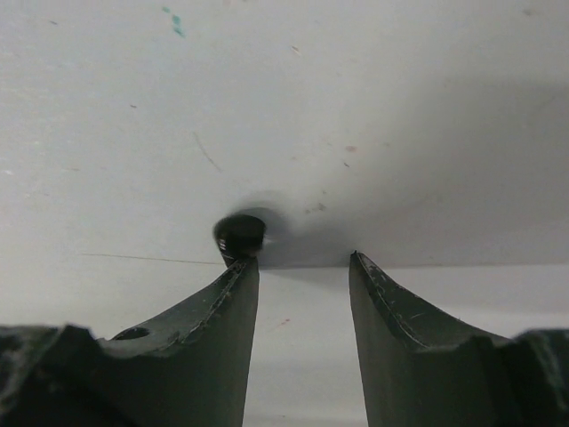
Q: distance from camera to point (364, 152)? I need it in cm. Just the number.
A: 11.6
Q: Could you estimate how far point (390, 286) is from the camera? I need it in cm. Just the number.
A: 10.4
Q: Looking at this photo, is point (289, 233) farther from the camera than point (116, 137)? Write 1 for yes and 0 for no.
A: 1
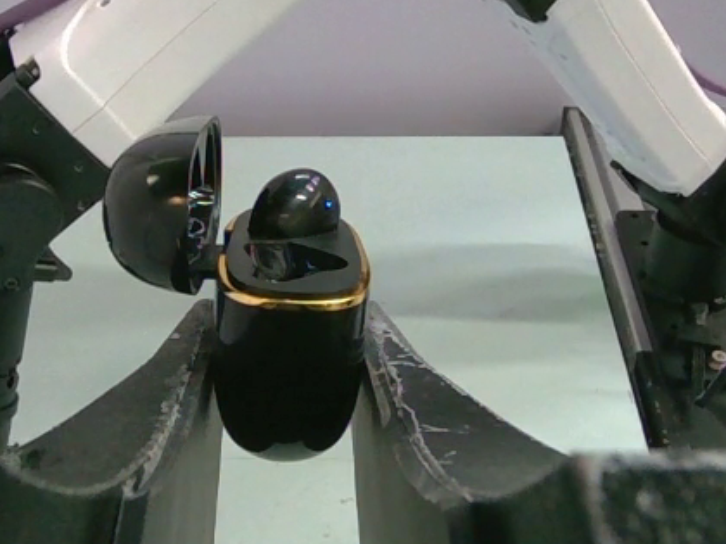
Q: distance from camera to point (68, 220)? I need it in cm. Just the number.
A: 29.1
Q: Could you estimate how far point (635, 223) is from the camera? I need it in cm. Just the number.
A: 64.8
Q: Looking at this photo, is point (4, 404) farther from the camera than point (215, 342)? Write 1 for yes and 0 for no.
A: 1
